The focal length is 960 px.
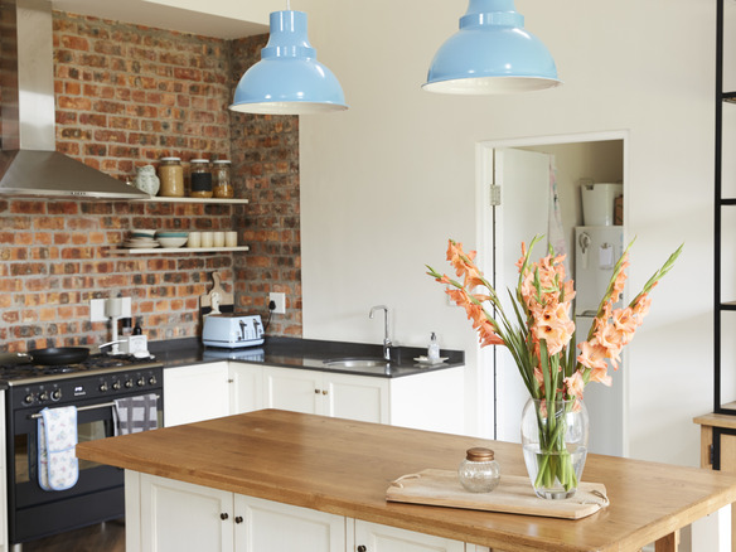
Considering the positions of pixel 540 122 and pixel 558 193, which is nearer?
pixel 540 122

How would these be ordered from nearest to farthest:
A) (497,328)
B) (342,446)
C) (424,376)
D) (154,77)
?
(497,328), (342,446), (424,376), (154,77)

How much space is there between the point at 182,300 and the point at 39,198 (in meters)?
1.19

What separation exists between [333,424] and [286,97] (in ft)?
4.05

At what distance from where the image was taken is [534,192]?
5375 mm

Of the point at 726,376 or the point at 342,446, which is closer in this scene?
the point at 342,446

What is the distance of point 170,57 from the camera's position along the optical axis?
231 inches

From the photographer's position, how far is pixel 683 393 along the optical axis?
432cm

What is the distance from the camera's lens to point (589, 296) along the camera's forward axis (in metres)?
5.69

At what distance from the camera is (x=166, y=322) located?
231 inches

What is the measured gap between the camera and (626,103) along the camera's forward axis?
14.6 feet

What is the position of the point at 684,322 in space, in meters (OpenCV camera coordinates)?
(1.43, 0.21, 4.30)

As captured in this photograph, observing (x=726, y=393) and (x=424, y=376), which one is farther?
(x=424, y=376)

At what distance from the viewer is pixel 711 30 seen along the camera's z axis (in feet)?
13.6

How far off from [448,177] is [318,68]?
7.63 feet

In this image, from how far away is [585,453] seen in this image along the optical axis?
7.60 ft

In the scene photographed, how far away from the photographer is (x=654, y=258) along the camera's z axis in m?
4.38

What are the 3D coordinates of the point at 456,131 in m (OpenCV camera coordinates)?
(0.48, -0.77, 5.10)

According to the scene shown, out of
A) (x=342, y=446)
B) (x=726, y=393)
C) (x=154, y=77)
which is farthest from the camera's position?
(x=154, y=77)

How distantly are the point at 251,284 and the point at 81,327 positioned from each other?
3.86ft

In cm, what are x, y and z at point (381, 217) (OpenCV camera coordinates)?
(8, -34, 548)

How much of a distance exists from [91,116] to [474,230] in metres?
2.27

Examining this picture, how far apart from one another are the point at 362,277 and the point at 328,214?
0.46m
